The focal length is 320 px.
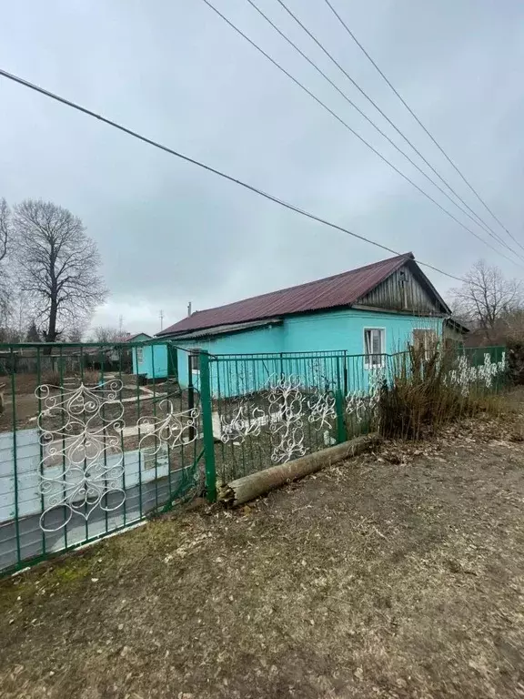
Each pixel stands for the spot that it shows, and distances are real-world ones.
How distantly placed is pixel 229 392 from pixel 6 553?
7.87ft

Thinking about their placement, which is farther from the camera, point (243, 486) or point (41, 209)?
point (41, 209)

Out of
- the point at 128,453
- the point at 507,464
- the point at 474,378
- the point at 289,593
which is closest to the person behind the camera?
the point at 289,593

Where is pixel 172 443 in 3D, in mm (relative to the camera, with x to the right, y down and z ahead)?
(-913, 959, 3230)

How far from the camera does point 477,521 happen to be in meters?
2.88

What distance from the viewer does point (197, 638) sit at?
1.73 metres

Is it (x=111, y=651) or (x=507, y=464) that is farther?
(x=507, y=464)

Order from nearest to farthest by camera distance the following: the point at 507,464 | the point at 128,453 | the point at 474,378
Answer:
the point at 128,453, the point at 507,464, the point at 474,378

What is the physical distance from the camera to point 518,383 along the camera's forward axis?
11.3 m

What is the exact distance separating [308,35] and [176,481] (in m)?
7.35

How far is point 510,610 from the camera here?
6.16 feet

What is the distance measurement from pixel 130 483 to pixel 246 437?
1.79 meters

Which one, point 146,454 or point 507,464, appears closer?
point 146,454

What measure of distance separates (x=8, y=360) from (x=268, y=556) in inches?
97.1

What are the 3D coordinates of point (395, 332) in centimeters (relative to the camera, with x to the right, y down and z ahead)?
(499, -63, 1187)

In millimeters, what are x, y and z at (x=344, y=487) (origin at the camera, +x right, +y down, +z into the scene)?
(937, 1568, 3607)

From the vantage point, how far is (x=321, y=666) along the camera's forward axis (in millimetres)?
1557

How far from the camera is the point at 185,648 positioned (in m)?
1.67

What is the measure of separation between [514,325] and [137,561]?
1571 cm

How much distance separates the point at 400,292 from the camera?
12.0m

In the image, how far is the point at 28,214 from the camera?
23312mm

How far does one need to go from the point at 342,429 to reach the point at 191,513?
8.53ft

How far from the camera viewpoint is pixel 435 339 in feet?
18.3
